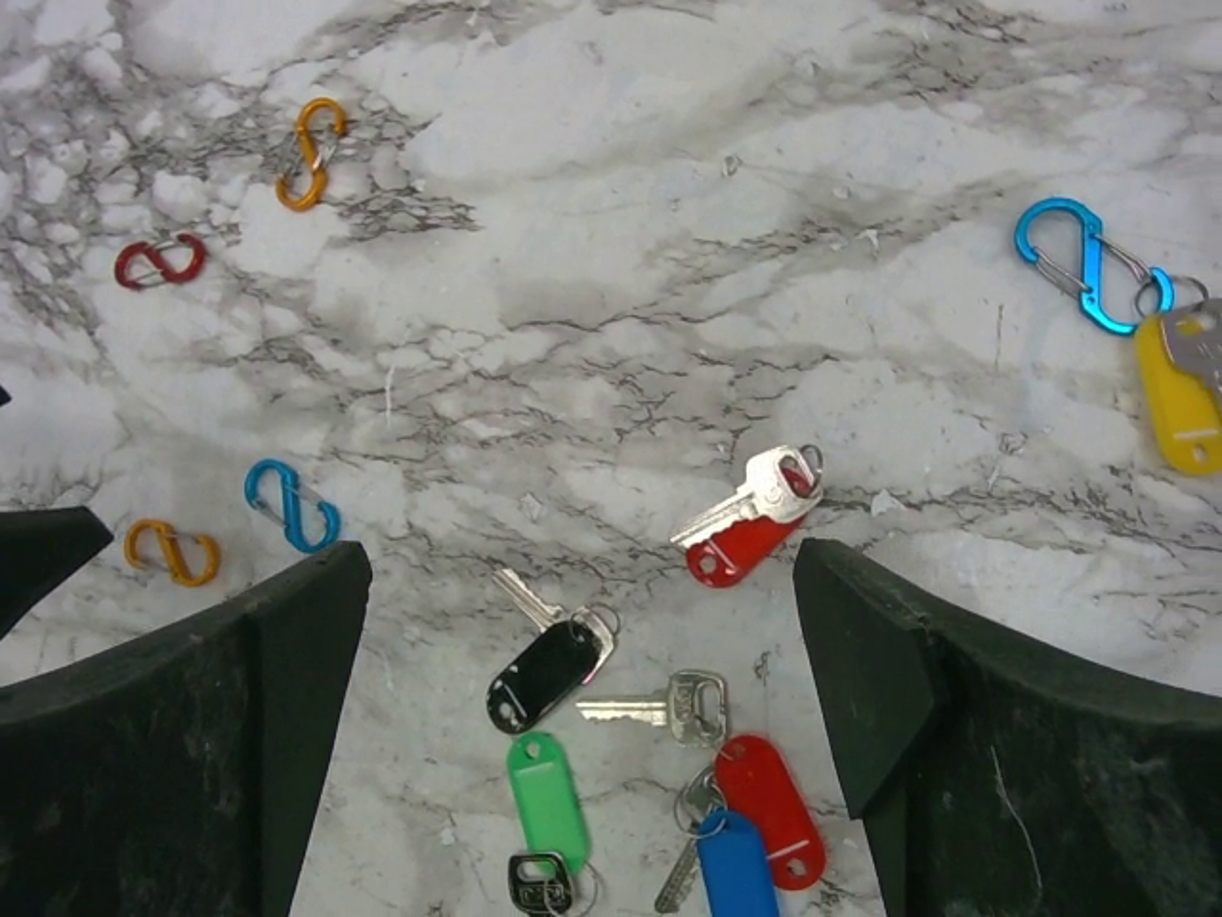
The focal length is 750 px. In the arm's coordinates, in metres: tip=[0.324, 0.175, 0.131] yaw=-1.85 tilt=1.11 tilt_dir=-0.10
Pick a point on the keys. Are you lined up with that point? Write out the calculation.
Keys: at (550, 791)
Spot straight below the gripper: (697, 578)
Gap right in the image ≈ -0.053 m
Gap up in the image ≈ -0.072 m
Image right, in the arm's axes = (cos(yaw), sin(yaw)) = (cos(-1.85), sin(-1.85)) = (-0.276, -0.961)
Image up, in the arm's axes = (-sin(yaw), cos(yaw)) = (0.961, -0.276)
Move = gap right × image right + gap up × image up = -0.053 × (-0.276, -0.961) + (-0.072) × (0.961, -0.276) = (-0.055, 0.071) m
Target = tip + move = (0.324, 0.175) + (-0.055, 0.071) = (0.269, 0.246) m
Distance to move = √((-0.055)² + 0.071²) = 0.090 m
Lined up (within 0.02 m)? 0.090 ≥ 0.02, so no
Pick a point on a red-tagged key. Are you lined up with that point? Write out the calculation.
Red-tagged key: at (749, 537)
Spot straight below the gripper: (697, 578)
Gap right in the image ≈ 0.018 m
Gap up in the image ≈ 0.013 m
Image right, in the arm's axes = (cos(yaw), sin(yaw)) = (cos(-1.85), sin(-1.85)) = (-0.276, -0.961)
Image up, in the arm's axes = (-sin(yaw), cos(yaw)) = (0.961, -0.276)
Move = gap right × image right + gap up × image up = 0.018 × (-0.276, -0.961) + 0.013 × (0.961, -0.276) = (0.008, -0.021) m
Target = tip + move = (0.324, 0.175) + (0.008, -0.021) = (0.332, 0.154) m
Distance to move = √(0.008² + (-0.021)²) = 0.022 m
Lined up (within 0.02 m)? 0.022 ≥ 0.02, so no
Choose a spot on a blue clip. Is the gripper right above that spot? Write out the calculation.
Blue clip: at (1079, 264)
Spot straight below the gripper: (697, 578)
Gap right in the image ≈ 0.126 m
Gap up in the image ≈ 0.094 m
Image right, in the arm's axes = (cos(yaw), sin(yaw)) = (cos(-1.85), sin(-1.85)) = (-0.276, -0.961)
Image up, in the arm's axes = (-sin(yaw), cos(yaw)) = (0.961, -0.276)
Move = gap right × image right + gap up × image up = 0.126 × (-0.276, -0.961) + 0.094 × (0.961, -0.276) = (0.056, -0.147) m
Target = tip + move = (0.324, 0.175) + (0.056, -0.147) = (0.380, 0.028) m
Distance to move = √(0.056² + (-0.147)²) = 0.157 m
Lined up (within 0.02 m)? 0.157 ≥ 0.02, so no
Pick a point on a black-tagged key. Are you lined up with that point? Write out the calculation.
Black-tagged key: at (545, 673)
Spot straight below the gripper: (697, 578)
Gap right in the image ≈ -0.054 m
Gap up in the image ≈ -0.032 m
Image right, in the arm's axes = (cos(yaw), sin(yaw)) = (cos(-1.85), sin(-1.85)) = (-0.276, -0.961)
Image up, in the arm's axes = (-sin(yaw), cos(yaw)) = (0.961, -0.276)
Move = gap right × image right + gap up × image up = -0.054 × (-0.276, -0.961) + (-0.032) × (0.961, -0.276) = (-0.016, 0.061) m
Target = tip + move = (0.324, 0.175) + (-0.016, 0.061) = (0.308, 0.236) m
Distance to move = √((-0.016)² + 0.061²) = 0.063 m
Lined up (within 0.02 m)? 0.063 ≥ 0.02, so no
